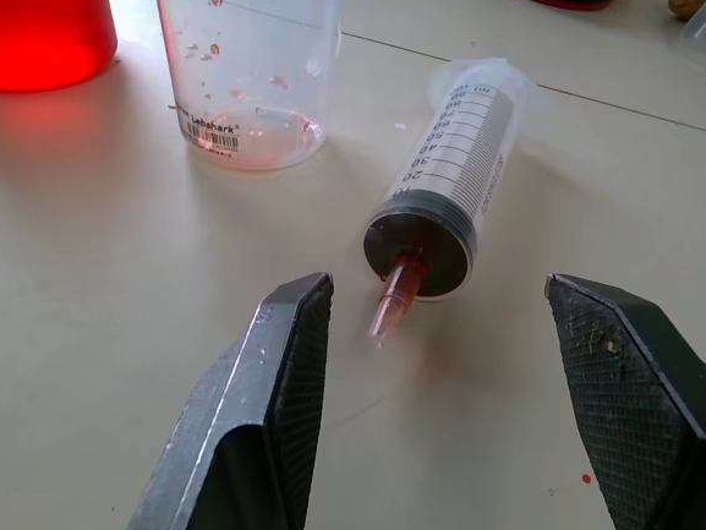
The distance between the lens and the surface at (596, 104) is 286 millimetres.
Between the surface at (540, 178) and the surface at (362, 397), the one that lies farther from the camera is the surface at (540, 178).
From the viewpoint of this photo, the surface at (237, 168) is 198 millimetres away.
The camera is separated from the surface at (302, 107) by 195 millimetres.
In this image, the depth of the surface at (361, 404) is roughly 128 millimetres.
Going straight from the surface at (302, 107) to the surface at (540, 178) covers 112 millimetres.
